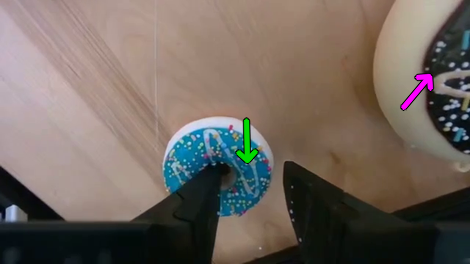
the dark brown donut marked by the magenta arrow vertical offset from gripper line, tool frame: 0.047 meters up
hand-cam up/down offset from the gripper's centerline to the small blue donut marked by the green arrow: 0.012 meters up
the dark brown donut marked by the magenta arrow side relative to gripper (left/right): right
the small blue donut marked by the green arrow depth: 0.094 meters
